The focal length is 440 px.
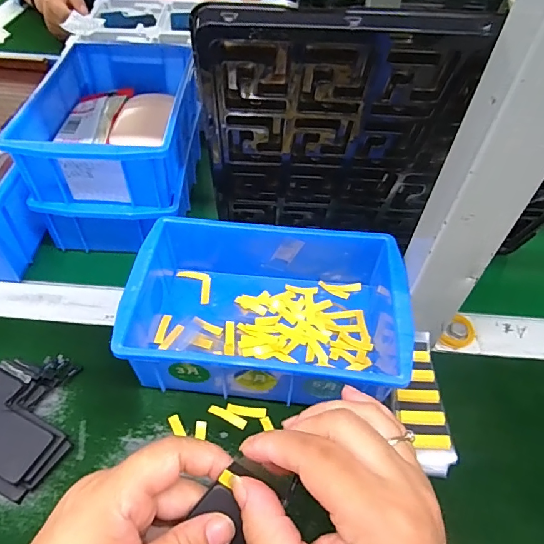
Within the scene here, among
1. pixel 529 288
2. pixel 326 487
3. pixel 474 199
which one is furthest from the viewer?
pixel 529 288

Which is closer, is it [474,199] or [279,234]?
[474,199]

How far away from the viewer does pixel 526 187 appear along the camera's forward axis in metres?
0.25

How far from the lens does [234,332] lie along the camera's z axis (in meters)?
0.35

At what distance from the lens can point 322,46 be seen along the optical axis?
249mm

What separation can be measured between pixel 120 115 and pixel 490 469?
0.43 m

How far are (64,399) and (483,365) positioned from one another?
1.082 ft

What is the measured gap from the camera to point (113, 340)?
0.930 ft

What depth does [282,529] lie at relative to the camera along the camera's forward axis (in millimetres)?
178

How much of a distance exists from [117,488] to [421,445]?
20.6 centimetres

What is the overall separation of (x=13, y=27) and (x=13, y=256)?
2.101ft

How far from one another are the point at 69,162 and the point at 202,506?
10.87 inches

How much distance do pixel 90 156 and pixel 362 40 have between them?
0.21 meters

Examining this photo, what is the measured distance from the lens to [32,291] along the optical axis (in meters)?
0.39

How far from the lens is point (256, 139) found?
31.2 cm

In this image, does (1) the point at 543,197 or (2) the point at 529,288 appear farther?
(2) the point at 529,288

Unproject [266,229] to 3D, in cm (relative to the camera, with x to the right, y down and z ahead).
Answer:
(-0.5, -3.4, 35.9)

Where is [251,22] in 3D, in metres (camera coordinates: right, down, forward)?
(-0.011, -0.128, 0.230)

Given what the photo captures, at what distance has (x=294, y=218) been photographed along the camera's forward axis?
410mm

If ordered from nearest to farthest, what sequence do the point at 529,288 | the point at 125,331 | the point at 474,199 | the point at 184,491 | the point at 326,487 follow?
the point at 326,487, the point at 184,491, the point at 474,199, the point at 125,331, the point at 529,288

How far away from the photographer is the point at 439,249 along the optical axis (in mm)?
281

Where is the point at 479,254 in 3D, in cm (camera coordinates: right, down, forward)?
(13.3, -1.1, 28.6)

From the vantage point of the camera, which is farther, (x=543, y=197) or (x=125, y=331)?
(x=543, y=197)
